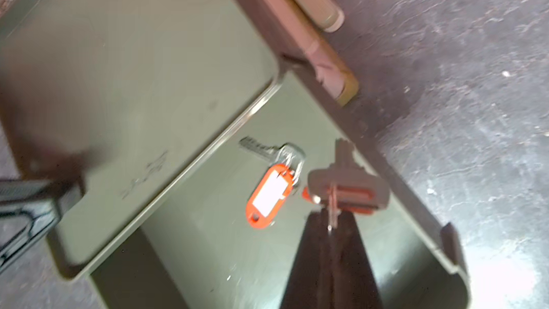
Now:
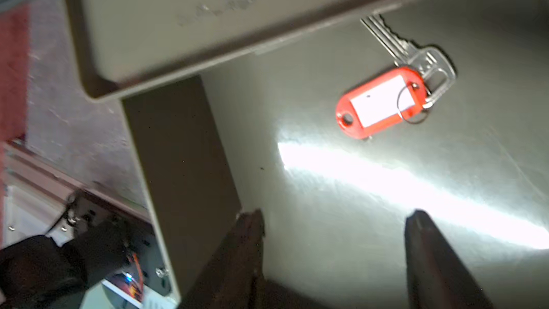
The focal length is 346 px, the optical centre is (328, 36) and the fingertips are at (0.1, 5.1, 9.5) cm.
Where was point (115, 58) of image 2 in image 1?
[80, 247]
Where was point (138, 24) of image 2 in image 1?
[94, 212]
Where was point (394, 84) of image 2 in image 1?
[273, 178]
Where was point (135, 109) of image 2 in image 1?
[102, 277]
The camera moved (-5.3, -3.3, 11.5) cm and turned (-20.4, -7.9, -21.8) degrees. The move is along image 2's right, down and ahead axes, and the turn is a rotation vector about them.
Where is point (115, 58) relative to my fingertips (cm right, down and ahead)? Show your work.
Same point in image 1: (80, 247)
Lens distortion: small, but non-square pixels can throw off triangulation
Estimated depth ≈ 15.7 cm
Right of the camera = (x - centre x) · depth / focal length = (115 - 328) · 15.7 / 346 = -9.7 cm
Down from the camera = (y - centre y) · depth / focal length = (58 - 36) · 15.7 / 346 = 1.0 cm
Offset = (right, down, depth) - fingertips = (-9.7, 1.0, 15.7) - (0.1, 5.1, 9.5) = (-9.8, -4.1, 6.2) cm
Would the fingertips close on that exact spot? no
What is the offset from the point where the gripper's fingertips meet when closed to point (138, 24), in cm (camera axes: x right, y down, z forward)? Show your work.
Same point in image 1: (94, 212)
Lens distortion: small, but non-square pixels can throw off triangulation
Estimated depth ≈ 15.0 cm
Right of the camera = (x - centre x) · depth / focal length = (138 - 328) · 15.0 / 346 = -8.2 cm
Down from the camera = (y - centre y) · depth / focal length = (24 - 36) · 15.0 / 346 = -0.5 cm
Offset = (right, down, depth) - fingertips = (-8.2, -0.5, 15.0) - (0.1, 5.1, 9.5) = (-8.3, -5.6, 5.5) cm
Would the fingertips close on that exact spot? no
